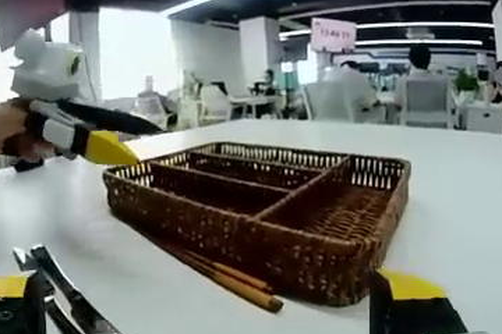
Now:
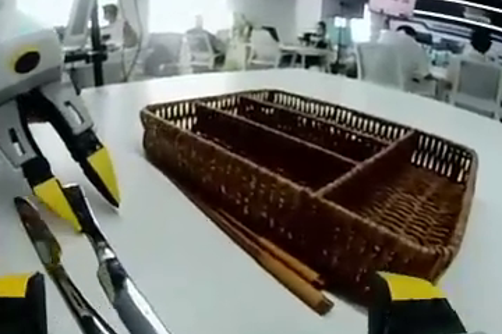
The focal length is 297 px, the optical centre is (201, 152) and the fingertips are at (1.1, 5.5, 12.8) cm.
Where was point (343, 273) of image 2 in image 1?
[289, 278]
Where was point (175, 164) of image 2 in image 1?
[137, 216]
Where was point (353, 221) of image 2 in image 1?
[285, 234]
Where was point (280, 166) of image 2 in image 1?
[229, 206]
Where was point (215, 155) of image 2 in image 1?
[169, 202]
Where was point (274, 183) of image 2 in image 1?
[219, 216]
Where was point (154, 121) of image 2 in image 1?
[115, 181]
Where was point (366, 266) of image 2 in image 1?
[303, 269]
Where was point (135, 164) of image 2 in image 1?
[103, 220]
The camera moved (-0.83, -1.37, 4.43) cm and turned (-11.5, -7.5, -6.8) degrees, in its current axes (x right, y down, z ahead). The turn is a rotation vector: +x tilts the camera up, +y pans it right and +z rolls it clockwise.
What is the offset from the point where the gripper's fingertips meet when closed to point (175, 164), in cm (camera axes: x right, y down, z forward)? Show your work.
Same point in image 1: (137, 216)
Lens distortion: too large to triangulate
Estimated depth: about 30.5 cm
Right of the camera = (x - centre x) * depth / focal length = (175 - 201) * 30.5 / 297 = -2.7 cm
Down from the camera = (y - centre y) * depth / focal length = (164 - 152) * 30.5 / 297 = 1.2 cm
From the fingertips = (right, down, depth) - fingertips = (-2.7, 1.2, 30.5) - (1.1, 5.5, 12.8) = (-3.8, -4.3, 17.7) cm
Would the fingertips close on that exact spot? no
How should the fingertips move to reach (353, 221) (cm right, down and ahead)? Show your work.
Same point in image 1: (285, 234)
Lens distortion: too large to triangulate
Estimated depth: about 14.7 cm
Right of the camera: about 8.5 cm
Down from the camera: about 3.9 cm
From the fingertips = (right, down, depth) - fingertips = (8.5, 3.9, 14.7) - (1.1, 5.5, 12.8) = (7.4, -1.6, 1.9) cm
Would the fingertips close on that exact spot? no
